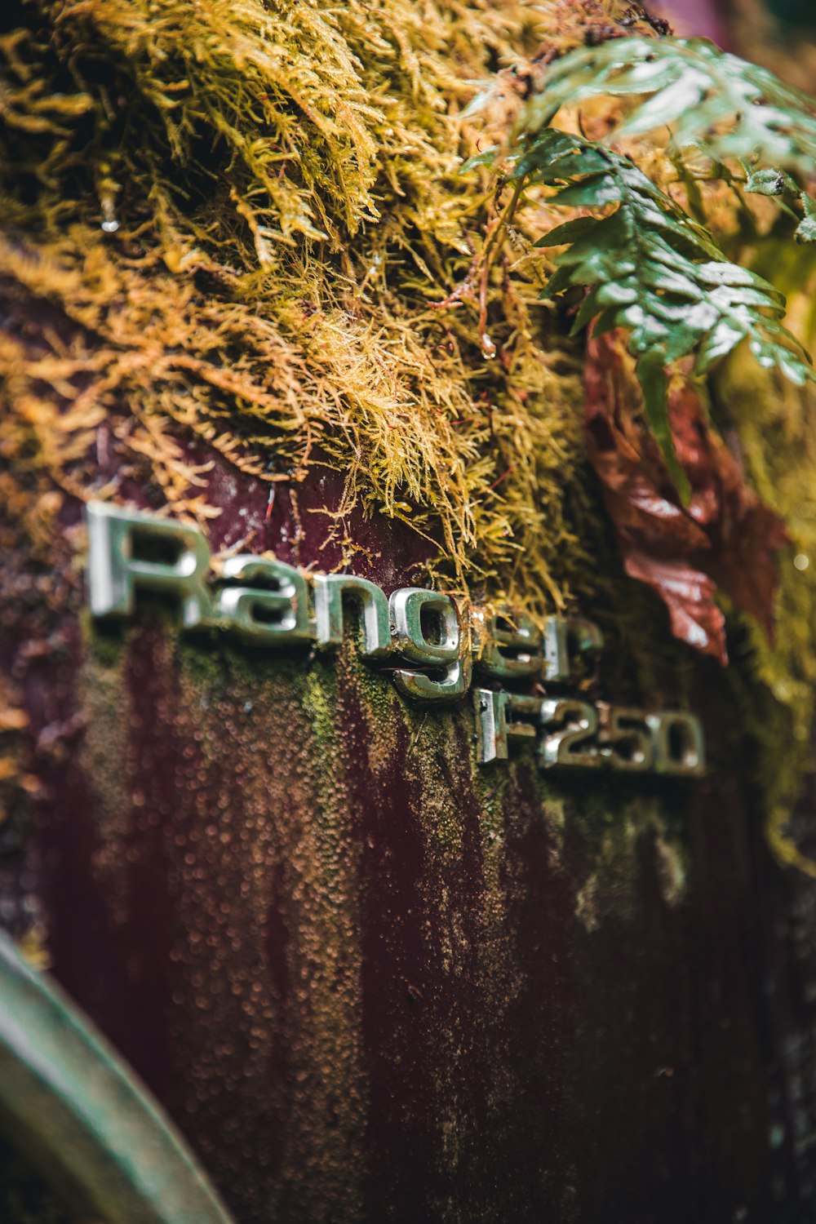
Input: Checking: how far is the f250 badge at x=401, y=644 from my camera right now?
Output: Approximately 419 mm.
